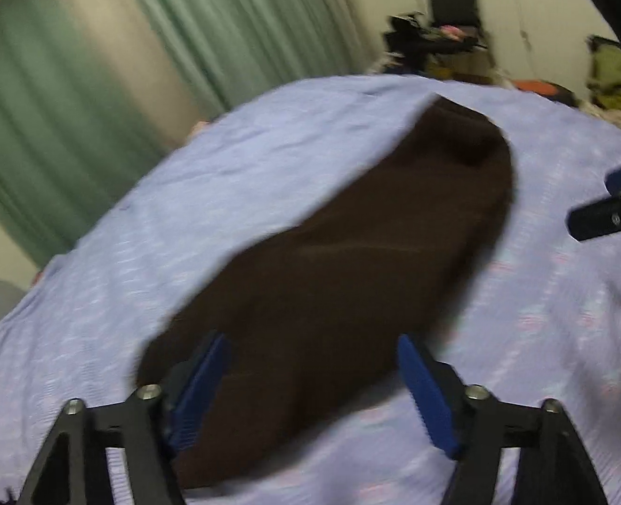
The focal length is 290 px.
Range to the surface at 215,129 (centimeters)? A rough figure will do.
Roughly 107 cm from the viewpoint.

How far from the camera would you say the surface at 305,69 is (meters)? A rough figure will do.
The camera is 1.94 m from the surface at 305,69.

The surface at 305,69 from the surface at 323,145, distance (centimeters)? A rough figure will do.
Looks like 188 cm.

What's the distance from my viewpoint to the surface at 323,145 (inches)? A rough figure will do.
That's 20 in.

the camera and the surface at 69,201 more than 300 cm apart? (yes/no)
No

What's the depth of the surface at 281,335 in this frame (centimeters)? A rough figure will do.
Approximately 22 cm.

